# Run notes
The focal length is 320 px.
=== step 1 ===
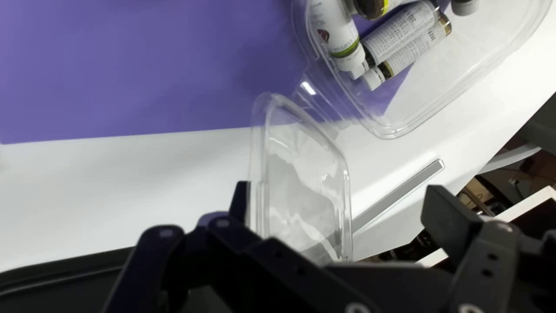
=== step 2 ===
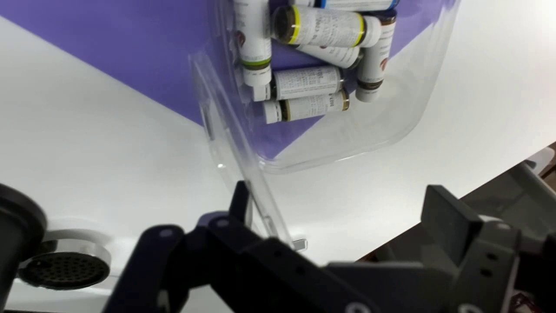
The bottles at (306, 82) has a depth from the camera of 259 mm.
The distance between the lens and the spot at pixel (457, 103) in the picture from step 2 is 365 mm.
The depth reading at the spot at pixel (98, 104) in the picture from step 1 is 210 mm.
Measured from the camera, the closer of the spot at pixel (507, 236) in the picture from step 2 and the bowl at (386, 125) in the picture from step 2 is the spot at pixel (507, 236) in the picture from step 2.
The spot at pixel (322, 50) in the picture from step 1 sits 242 mm from the camera.
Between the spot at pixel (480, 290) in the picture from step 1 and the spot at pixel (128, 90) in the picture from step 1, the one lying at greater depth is the spot at pixel (128, 90) in the picture from step 1.
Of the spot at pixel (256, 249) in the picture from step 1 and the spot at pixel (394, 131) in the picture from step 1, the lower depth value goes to the spot at pixel (256, 249) in the picture from step 1.
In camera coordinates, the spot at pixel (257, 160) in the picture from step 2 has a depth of 354 mm.
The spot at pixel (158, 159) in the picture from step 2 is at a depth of 324 mm.
